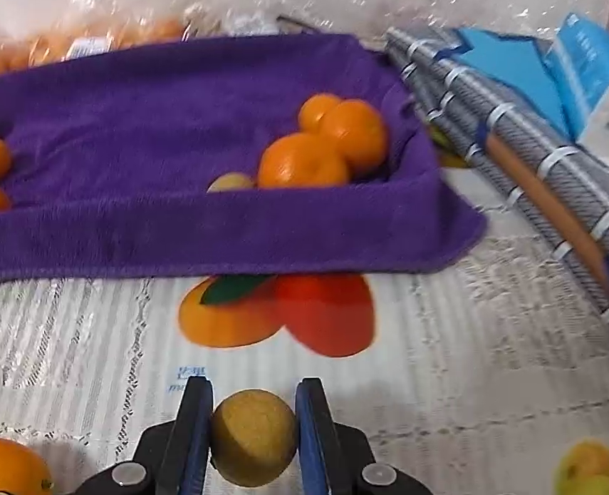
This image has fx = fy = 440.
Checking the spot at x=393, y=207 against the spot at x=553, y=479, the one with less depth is the spot at x=553, y=479.
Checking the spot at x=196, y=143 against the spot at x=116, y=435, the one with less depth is the spot at x=116, y=435.
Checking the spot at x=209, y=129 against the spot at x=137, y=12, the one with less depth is the spot at x=209, y=129.
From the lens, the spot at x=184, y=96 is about 12.3 inches away.
